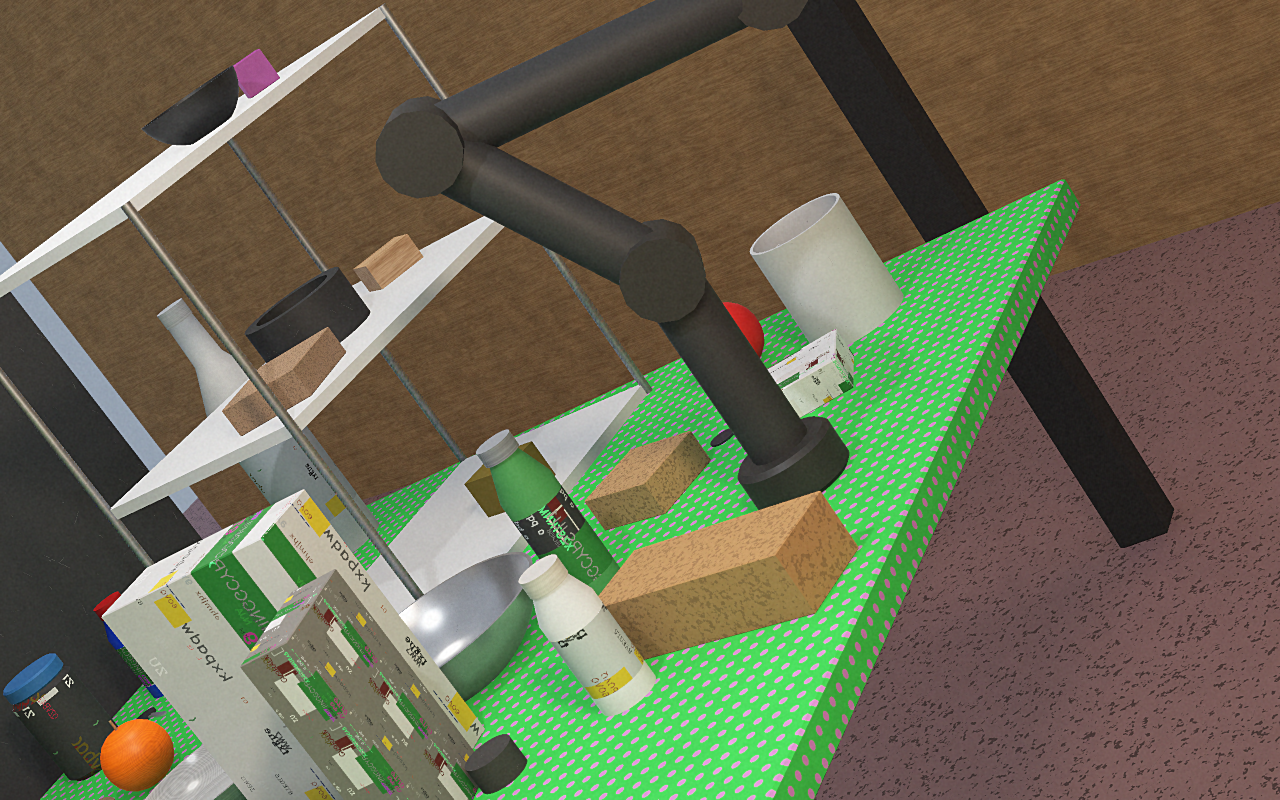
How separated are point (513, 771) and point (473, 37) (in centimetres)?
375.3

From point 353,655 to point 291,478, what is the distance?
777 millimetres

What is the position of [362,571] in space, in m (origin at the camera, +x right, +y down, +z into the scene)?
(-0.191, 0.118, 1.484)

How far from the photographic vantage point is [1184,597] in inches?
118.33

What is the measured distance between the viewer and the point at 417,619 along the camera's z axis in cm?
170.7

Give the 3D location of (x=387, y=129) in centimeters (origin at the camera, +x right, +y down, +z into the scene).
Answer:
(-16.9, -18.2, 144.9)

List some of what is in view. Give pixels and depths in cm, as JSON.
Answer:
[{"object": "box", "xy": [648, 481], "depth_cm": 168.8}, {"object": "cylinder", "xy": [496, 764], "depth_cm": 140.9}]

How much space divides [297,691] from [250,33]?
429.2 centimetres

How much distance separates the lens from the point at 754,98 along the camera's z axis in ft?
15.204

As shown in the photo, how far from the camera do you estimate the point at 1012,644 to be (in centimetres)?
318.9

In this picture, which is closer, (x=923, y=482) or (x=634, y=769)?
(x=634, y=769)

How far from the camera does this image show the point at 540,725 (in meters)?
1.469

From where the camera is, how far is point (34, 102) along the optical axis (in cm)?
611.6

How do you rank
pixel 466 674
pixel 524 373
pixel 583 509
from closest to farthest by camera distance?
pixel 466 674 < pixel 583 509 < pixel 524 373

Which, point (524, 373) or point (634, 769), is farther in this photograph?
point (524, 373)

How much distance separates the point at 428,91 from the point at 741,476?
3.768m

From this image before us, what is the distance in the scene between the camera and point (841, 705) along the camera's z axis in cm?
126.7

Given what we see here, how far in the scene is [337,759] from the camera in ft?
4.469
